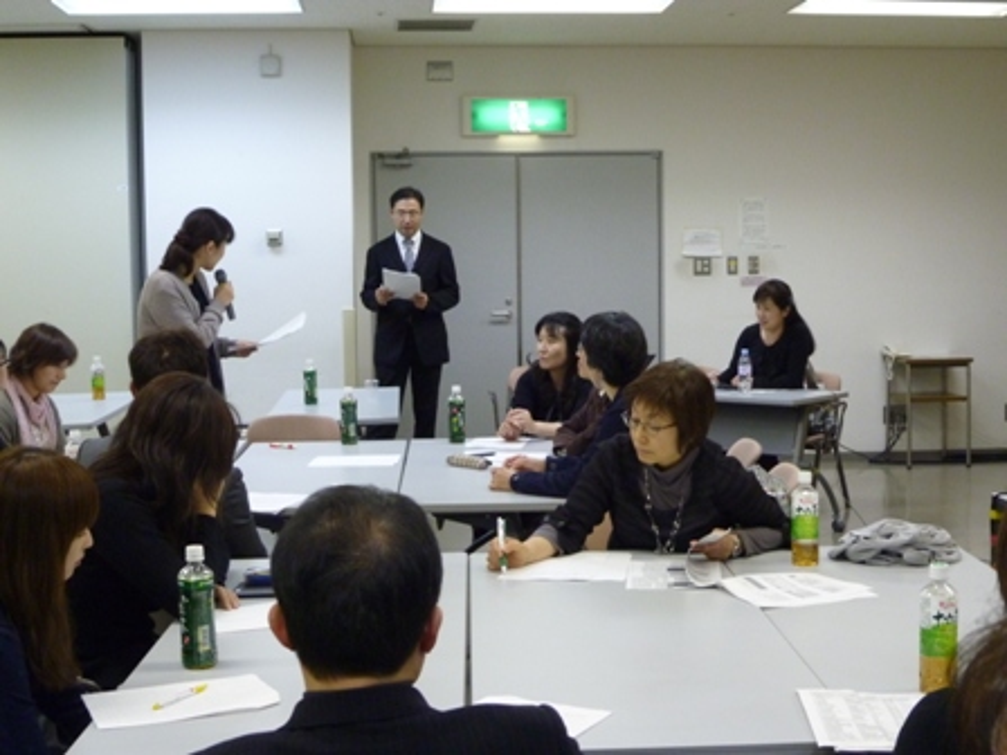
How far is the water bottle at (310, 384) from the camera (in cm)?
734.7
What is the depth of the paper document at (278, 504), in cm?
452.0
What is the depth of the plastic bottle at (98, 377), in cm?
760.3
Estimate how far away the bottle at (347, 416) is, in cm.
581.9
